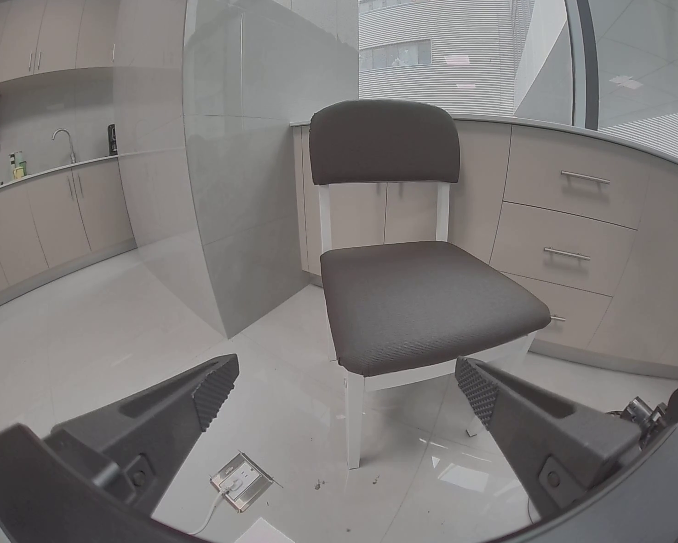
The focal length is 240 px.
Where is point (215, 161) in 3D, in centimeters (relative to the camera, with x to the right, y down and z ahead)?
(-38.8, -33.5, 64.3)

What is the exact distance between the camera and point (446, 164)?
0.542 m

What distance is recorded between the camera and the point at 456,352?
296 millimetres

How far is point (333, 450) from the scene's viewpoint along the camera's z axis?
54.8 cm

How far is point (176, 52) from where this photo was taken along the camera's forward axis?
42.0 cm

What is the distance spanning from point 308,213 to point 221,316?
55.4cm

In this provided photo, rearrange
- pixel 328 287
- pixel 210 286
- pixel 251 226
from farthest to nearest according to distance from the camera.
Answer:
pixel 251 226
pixel 210 286
pixel 328 287

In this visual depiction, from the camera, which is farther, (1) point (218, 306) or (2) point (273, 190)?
(2) point (273, 190)

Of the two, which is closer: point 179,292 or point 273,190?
point 273,190

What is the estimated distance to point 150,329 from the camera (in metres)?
0.895

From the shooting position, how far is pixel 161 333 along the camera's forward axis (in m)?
0.883

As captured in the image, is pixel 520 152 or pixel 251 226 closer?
pixel 520 152

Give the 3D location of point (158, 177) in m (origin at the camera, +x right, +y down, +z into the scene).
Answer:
(-0.696, -0.341, 0.727)

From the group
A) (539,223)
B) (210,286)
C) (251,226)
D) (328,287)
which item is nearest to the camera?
(328,287)

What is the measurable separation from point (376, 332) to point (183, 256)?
0.842 m

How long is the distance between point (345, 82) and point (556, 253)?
1247 mm

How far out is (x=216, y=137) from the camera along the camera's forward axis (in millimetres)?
615

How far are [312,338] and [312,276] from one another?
1.341 feet

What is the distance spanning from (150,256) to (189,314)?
53.0 cm

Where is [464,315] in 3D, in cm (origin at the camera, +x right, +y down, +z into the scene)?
(18.9, 6.9, 33.4)

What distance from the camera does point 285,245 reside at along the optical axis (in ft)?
3.405

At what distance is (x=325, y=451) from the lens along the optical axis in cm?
54.6

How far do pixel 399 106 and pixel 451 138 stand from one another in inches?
6.34
